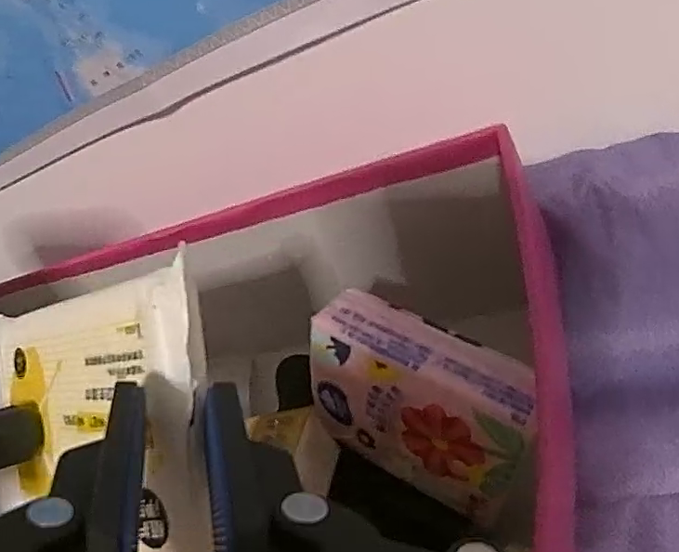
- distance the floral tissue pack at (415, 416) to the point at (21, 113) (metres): 0.232
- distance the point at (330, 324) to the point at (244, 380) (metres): 0.123
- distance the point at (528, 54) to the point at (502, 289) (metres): 0.089
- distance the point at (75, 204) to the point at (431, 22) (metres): 0.215
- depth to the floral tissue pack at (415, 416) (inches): 6.2
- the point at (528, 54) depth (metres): 0.193
